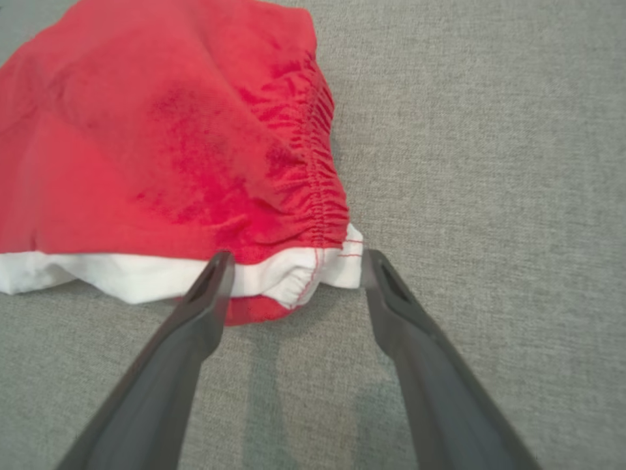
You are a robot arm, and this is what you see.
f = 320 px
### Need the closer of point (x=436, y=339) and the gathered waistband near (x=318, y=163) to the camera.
Point (x=436, y=339)

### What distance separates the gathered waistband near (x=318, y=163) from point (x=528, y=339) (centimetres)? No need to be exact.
10cm

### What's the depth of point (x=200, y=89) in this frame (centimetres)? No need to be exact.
10cm

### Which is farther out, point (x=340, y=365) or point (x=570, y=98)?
Point (x=570, y=98)

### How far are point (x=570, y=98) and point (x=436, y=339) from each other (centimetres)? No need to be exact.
14cm

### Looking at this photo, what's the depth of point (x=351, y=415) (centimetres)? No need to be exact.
12cm

